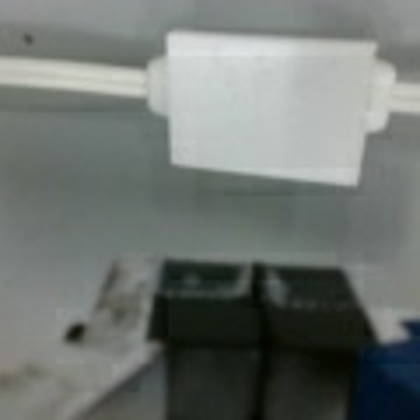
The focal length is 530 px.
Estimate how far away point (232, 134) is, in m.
0.118
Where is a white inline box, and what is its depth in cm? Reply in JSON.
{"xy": [264, 110], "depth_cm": 11.5}
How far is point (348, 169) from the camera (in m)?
0.119
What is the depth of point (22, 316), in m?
0.176
